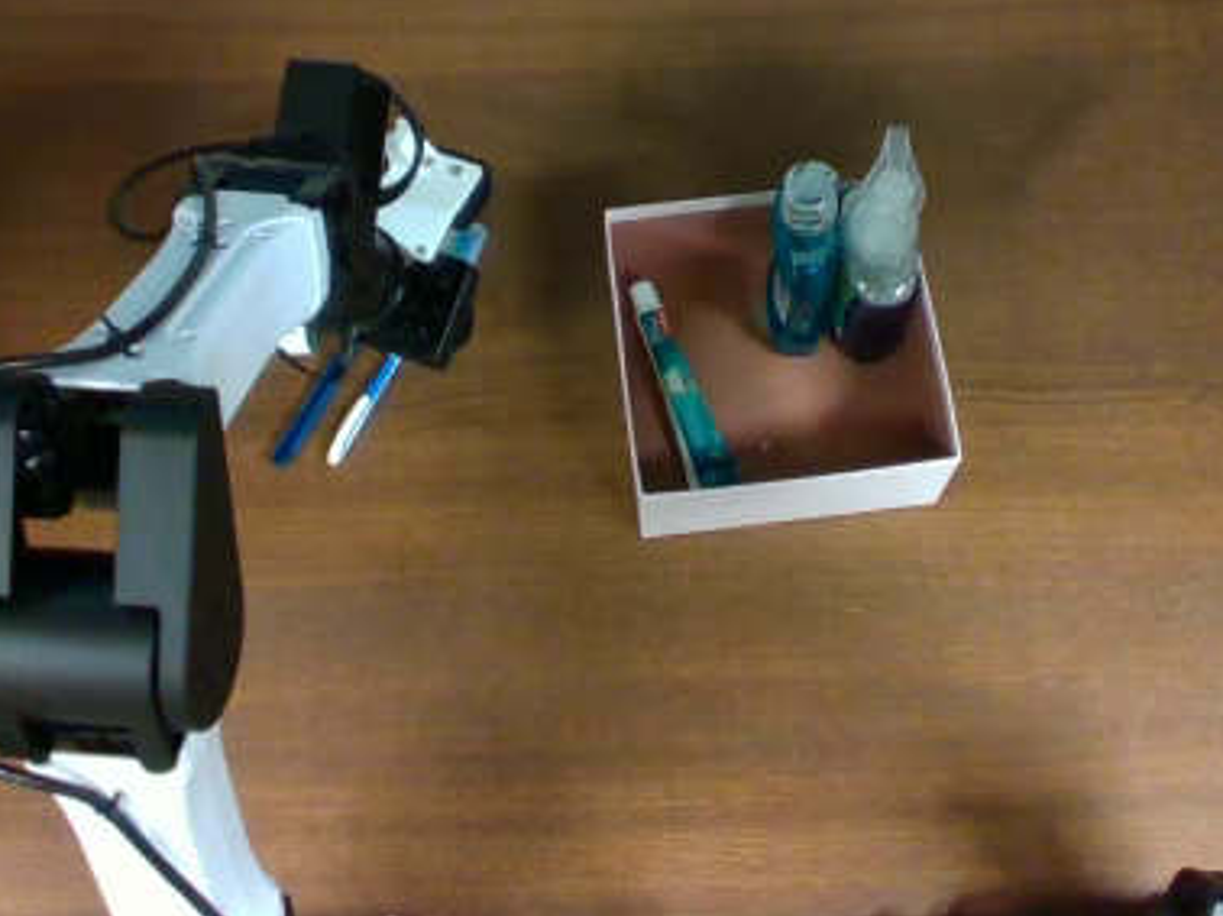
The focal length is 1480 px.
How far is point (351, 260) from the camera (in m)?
0.721
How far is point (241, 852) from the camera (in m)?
0.648
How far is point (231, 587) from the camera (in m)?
0.540
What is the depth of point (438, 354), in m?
0.854
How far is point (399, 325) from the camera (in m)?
0.856
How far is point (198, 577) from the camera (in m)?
0.505
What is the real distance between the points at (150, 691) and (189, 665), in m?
0.016
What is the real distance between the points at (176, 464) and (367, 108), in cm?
33.6
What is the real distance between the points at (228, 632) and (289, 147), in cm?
30.3
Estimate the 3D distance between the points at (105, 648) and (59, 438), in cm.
8.0
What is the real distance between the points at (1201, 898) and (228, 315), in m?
0.519
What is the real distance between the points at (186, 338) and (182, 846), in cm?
20.1
